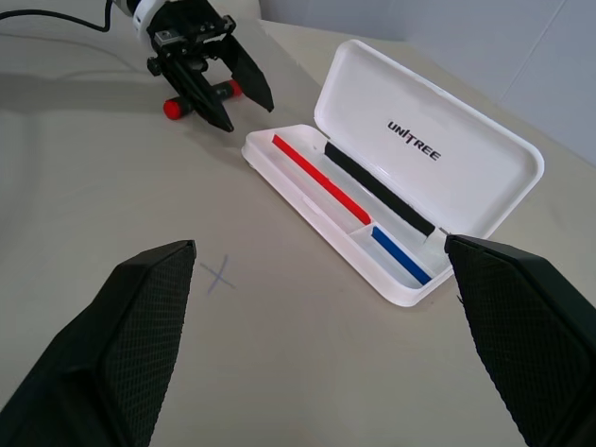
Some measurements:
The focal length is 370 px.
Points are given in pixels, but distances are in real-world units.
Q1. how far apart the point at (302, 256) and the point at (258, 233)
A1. 3.8 centimetres

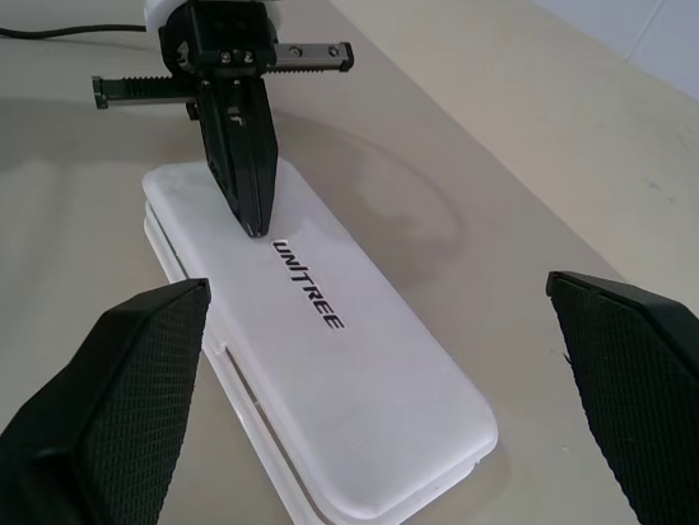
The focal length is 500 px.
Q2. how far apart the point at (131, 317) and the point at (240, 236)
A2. 17.0 centimetres

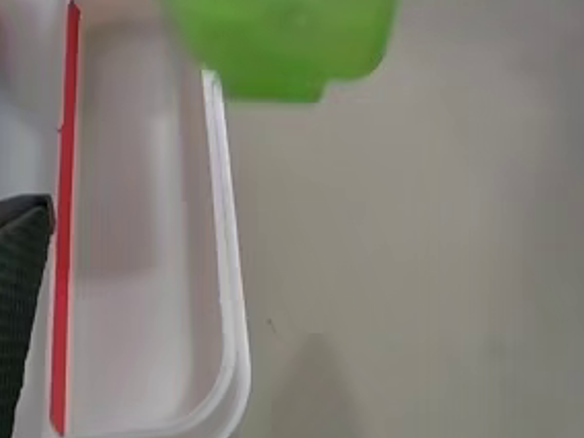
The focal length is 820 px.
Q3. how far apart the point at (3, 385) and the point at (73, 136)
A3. 13.2 centimetres

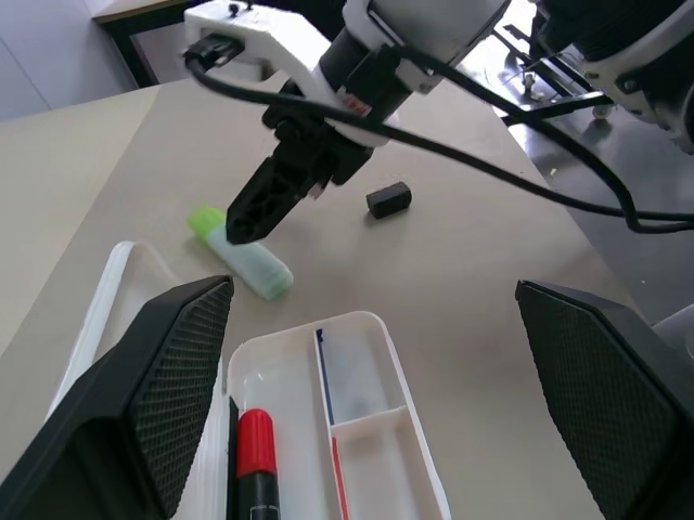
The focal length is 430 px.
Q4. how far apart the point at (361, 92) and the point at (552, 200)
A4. 16.9 centimetres

